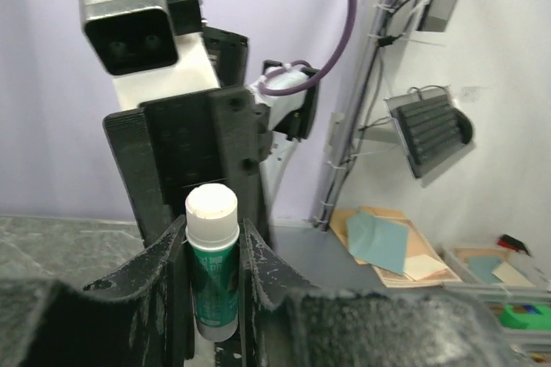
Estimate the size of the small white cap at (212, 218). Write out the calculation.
Actual size ~ 2.3 cm
Edge pixels: (211, 183), (213, 250)
Size in the image = sqrt((213 - 211)**2 + (250 - 183)**2) = 67 px
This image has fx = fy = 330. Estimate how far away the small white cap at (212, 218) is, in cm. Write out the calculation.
Depth = focal length * actual size / size in the image = 330 * 2.3 / 67 = 11.3 cm
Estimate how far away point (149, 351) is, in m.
0.069
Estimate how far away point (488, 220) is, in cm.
125.2
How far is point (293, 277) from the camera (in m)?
0.083
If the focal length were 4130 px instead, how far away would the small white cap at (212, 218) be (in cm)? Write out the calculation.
Depth = focal length * actual size / size in the image = 4130 * 2.3 / 67 = 141.8 cm
